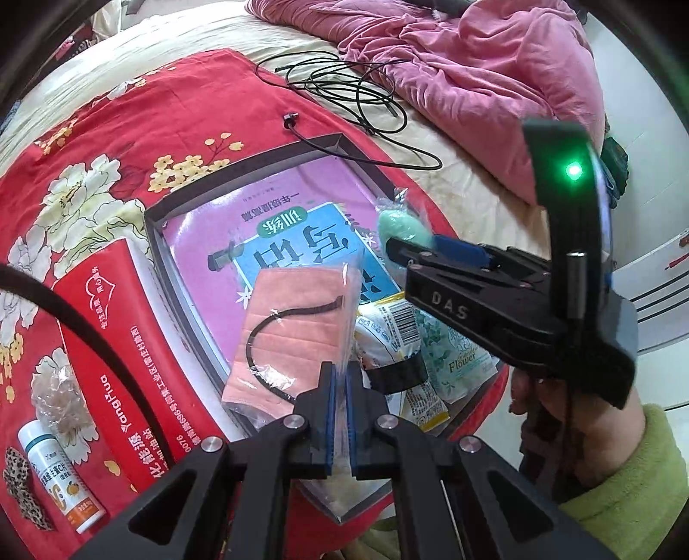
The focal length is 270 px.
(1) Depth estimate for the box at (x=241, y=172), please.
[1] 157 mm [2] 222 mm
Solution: [2] 222 mm
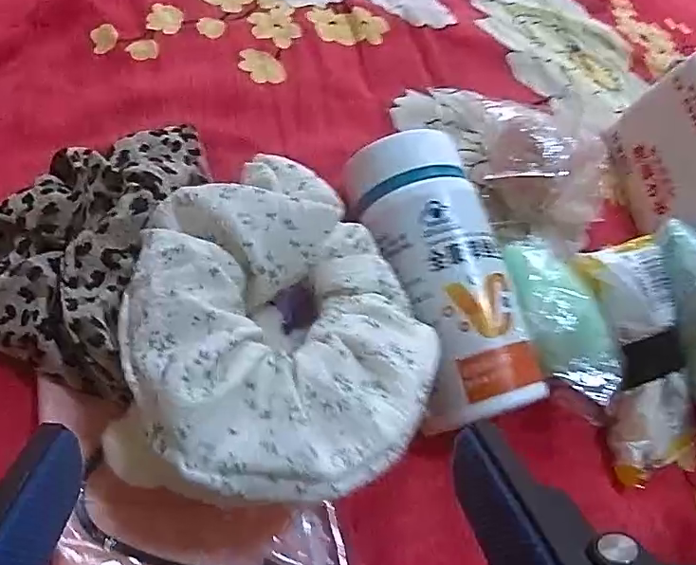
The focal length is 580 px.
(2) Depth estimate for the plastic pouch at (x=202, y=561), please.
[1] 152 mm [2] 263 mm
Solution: [1] 152 mm
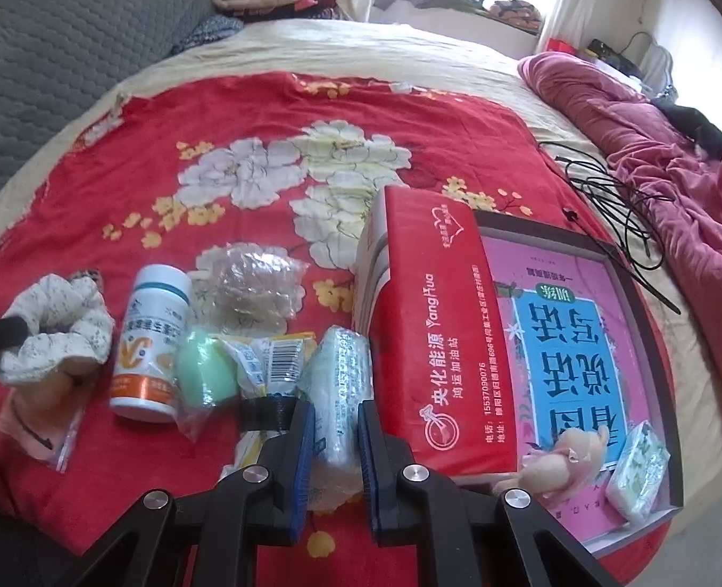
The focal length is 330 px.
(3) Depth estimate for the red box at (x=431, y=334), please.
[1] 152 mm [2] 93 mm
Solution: [1] 152 mm
